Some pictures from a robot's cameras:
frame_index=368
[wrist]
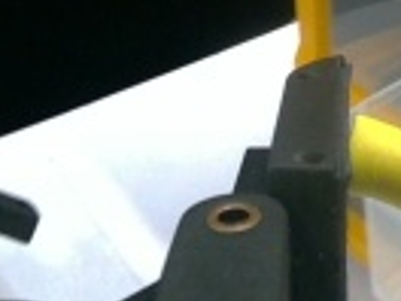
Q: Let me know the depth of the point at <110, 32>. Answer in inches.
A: roughly 43.2 inches
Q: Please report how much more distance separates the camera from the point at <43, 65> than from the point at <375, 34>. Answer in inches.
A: roughly 30.6 inches
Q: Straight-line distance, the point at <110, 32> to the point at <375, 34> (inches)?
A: roughly 32.7 inches
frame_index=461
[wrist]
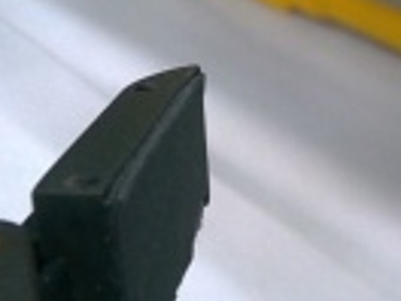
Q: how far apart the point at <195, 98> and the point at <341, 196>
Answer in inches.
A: roughly 7.6 inches
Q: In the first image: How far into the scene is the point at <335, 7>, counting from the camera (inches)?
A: roughly 12.7 inches
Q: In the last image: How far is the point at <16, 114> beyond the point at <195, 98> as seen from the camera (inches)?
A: roughly 9.9 inches
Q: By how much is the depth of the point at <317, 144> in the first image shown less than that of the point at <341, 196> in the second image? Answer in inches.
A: 7.9 inches
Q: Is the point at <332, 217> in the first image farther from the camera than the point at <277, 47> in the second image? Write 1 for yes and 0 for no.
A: 0
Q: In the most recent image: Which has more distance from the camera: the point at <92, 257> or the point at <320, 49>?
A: the point at <320, 49>
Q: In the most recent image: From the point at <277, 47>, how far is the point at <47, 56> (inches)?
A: roughly 4.9 inches
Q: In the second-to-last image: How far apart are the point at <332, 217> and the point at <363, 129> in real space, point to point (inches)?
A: roughly 0.7 inches
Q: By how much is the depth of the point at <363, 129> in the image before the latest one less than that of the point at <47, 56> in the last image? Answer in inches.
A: 11.5 inches
